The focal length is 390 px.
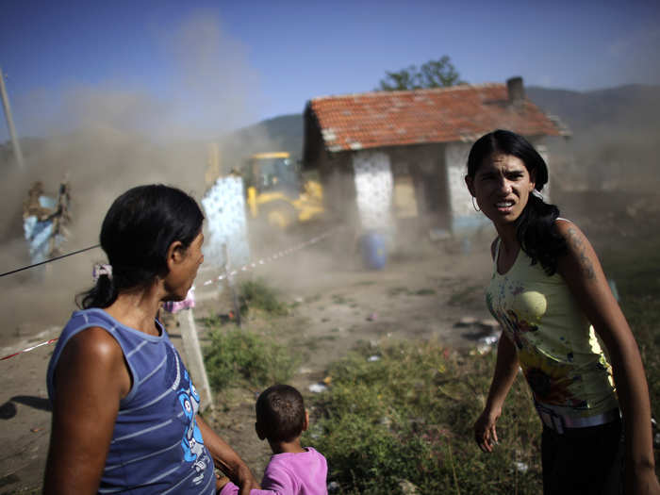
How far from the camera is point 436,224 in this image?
13.9 meters

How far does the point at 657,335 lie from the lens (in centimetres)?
445

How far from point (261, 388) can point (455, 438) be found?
6.82 ft

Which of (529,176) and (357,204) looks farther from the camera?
(357,204)

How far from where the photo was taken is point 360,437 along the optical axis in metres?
2.93

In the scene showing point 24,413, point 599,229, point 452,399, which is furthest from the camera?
point 599,229

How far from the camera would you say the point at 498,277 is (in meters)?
1.69

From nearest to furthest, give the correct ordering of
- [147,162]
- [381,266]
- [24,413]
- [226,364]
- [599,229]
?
[24,413], [226,364], [381,266], [599,229], [147,162]

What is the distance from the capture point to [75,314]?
1.00 metres

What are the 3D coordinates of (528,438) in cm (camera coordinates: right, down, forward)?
(148, 143, 289)

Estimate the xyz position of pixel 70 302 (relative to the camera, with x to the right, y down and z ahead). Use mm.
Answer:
(-4282, 901, 6367)

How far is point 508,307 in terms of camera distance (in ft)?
5.10

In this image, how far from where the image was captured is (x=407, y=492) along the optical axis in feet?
7.84

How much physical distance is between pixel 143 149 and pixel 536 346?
19.0 metres

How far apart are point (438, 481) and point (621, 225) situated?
48.0 ft

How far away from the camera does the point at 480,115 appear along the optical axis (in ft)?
46.8

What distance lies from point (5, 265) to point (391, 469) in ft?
34.0

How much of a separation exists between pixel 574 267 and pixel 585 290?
0.09 m

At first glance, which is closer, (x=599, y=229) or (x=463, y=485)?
(x=463, y=485)

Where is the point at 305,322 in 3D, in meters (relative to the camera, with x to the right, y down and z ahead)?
(-0.44, 1.32, 6.76)

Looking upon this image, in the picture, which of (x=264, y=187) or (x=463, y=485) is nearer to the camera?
(x=463, y=485)

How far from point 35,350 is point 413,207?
42.4 ft

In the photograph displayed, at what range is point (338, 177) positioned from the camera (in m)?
14.5
